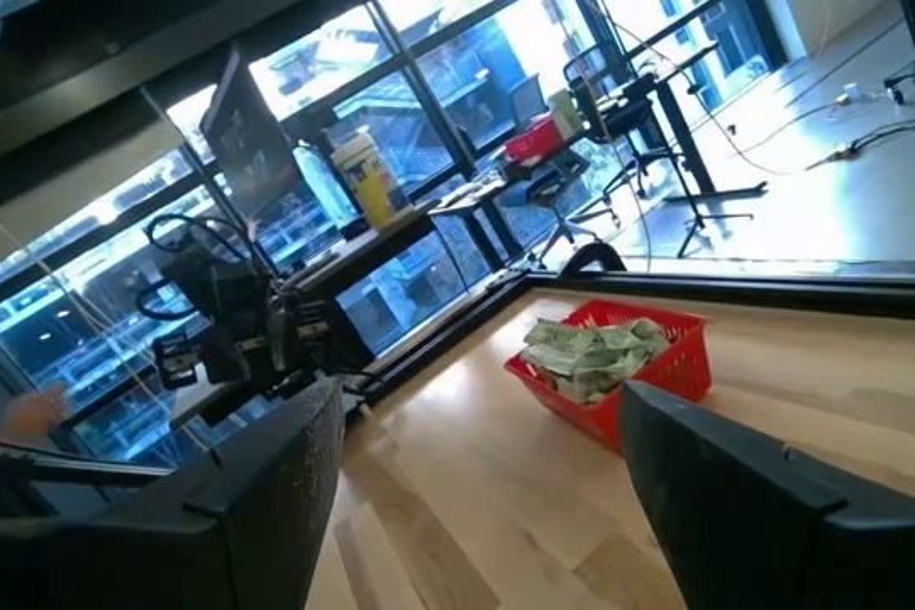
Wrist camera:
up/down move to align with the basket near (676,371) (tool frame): 12.4 cm down
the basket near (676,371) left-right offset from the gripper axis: 16.1 cm right
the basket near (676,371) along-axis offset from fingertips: 25.3 cm
